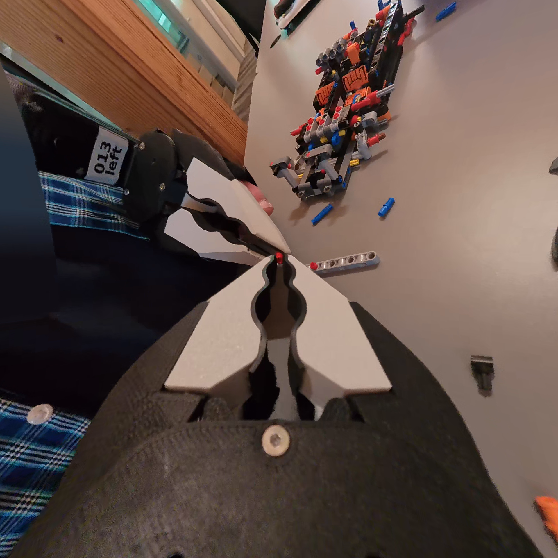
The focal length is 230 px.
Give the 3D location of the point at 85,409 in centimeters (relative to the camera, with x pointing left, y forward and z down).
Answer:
(14.2, 17.1, 9.5)

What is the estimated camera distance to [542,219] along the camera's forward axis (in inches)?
4.79

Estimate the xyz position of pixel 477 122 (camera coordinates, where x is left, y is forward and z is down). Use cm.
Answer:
(-13.8, 16.3, -10.9)

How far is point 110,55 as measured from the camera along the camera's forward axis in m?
0.459

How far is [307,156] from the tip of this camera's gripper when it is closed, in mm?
101

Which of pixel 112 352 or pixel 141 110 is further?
pixel 141 110

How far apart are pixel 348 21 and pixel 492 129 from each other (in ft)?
1.140

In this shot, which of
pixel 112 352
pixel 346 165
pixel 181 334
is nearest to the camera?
pixel 181 334

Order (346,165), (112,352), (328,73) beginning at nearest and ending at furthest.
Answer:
1. (112,352)
2. (346,165)
3. (328,73)

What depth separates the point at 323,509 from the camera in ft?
0.134

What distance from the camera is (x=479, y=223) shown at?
14.0cm

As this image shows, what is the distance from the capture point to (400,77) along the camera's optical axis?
23.1 cm

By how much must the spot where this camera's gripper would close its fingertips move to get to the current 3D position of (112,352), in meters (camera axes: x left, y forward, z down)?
(0.137, 0.040, 0.075)

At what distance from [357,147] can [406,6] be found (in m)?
0.199

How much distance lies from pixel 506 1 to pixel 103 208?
0.374 metres

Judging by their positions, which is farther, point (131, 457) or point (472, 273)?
point (472, 273)

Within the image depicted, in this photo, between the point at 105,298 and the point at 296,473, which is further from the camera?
the point at 105,298

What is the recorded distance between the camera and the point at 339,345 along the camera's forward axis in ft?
0.250

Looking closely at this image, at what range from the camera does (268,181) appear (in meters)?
0.328

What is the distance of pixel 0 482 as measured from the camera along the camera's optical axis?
0.130m

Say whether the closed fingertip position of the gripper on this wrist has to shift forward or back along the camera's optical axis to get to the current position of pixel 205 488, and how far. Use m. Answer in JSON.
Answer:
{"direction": "back", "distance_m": 0.110}

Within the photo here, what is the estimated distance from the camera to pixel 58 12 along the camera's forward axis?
0.407m

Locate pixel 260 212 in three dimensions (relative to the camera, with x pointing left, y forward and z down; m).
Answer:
(0.013, 0.163, -0.046)

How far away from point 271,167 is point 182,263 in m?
0.139

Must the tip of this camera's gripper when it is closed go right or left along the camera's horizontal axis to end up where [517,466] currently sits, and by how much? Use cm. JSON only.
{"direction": "right", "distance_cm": 9.9}

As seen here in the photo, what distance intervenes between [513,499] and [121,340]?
254 mm
